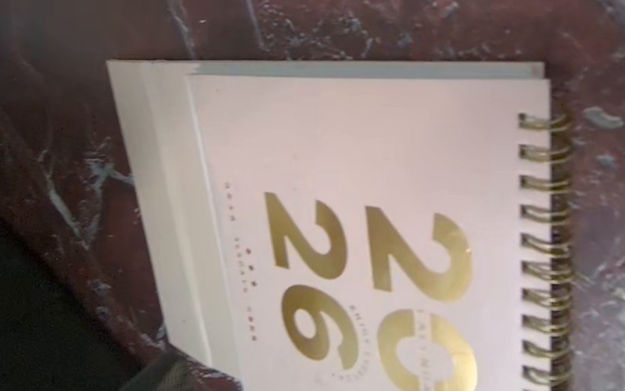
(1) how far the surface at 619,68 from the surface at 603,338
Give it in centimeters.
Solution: 8.1 centimeters
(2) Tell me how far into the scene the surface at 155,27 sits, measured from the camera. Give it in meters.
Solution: 0.221 meters
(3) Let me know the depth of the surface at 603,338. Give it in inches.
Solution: 5.5 inches
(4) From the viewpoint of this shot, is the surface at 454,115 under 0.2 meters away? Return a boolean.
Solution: true
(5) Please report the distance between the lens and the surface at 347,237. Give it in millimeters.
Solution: 172 millimeters
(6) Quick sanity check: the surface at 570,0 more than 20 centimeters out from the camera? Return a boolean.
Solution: false
